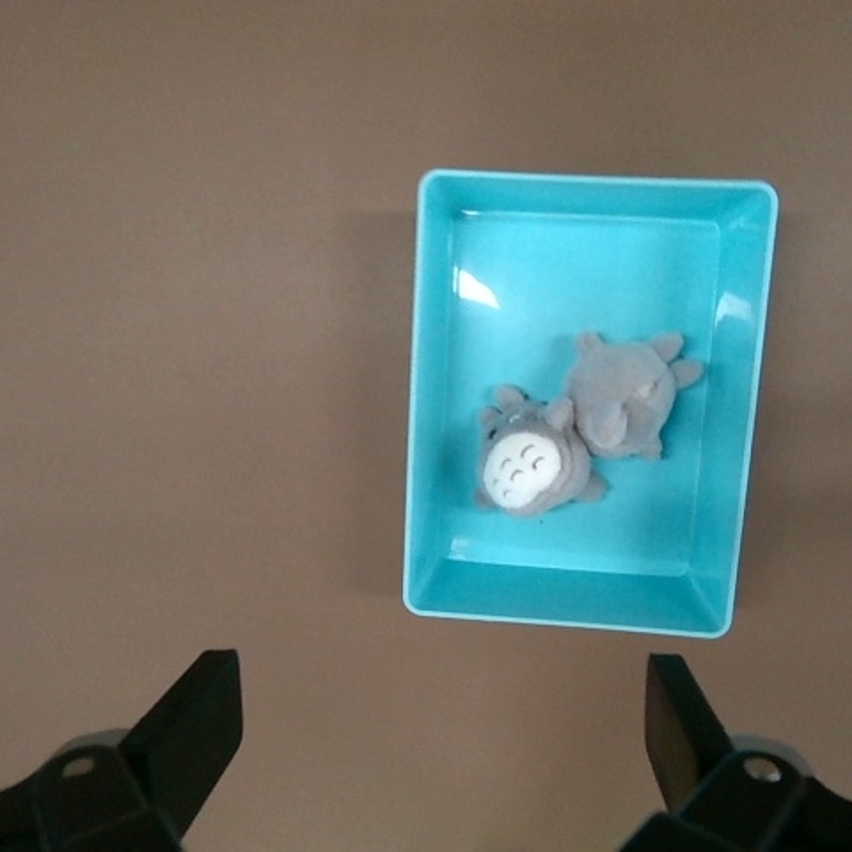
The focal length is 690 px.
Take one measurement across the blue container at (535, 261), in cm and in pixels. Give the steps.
Physical size ≈ 32.5 cm
Edges: (580, 626), (598, 177)
Apparent size = √((598 − 580)² + (626 − 177)²) = 449 px
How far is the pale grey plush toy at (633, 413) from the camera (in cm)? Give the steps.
Physical size ≈ 8.5 cm
Edges: (632, 453), (635, 343)
Apparent size = √((635 − 632)² + (453 − 343)²) = 110 px
Depth = focal length × physical size ÷ apparent size = 690 × 8.5 ÷ 110 = 53.3 cm
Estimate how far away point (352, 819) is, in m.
0.660
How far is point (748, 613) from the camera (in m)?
0.602
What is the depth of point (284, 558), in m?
0.625
